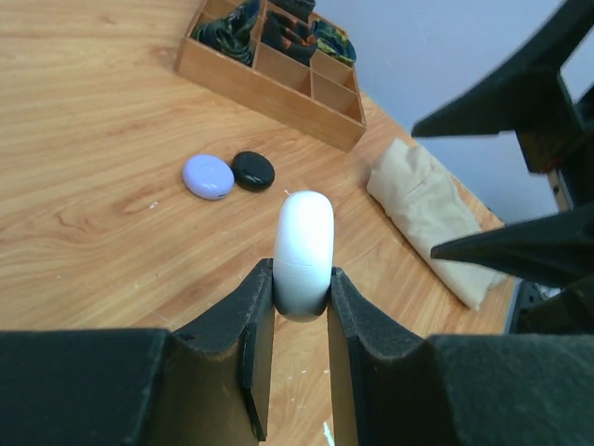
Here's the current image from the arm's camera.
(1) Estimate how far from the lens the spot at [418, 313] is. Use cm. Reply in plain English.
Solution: The range from the camera to the spot at [418, 313] is 39.9 centimeters.
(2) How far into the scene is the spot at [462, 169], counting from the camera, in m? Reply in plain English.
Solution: Seen from the camera, the spot at [462, 169] lies at a depth of 0.747 meters.
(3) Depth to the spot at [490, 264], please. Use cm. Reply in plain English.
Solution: Seen from the camera, the spot at [490, 264] lies at a depth of 21.7 centimeters.
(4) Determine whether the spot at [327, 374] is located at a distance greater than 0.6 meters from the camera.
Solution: no
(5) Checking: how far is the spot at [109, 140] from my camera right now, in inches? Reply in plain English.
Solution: From the viewpoint of this photo, the spot at [109, 140] is 13.2 inches away.
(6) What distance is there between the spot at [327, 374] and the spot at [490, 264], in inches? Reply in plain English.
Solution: The direct distance between the spot at [327, 374] and the spot at [490, 264] works out to 6.3 inches.
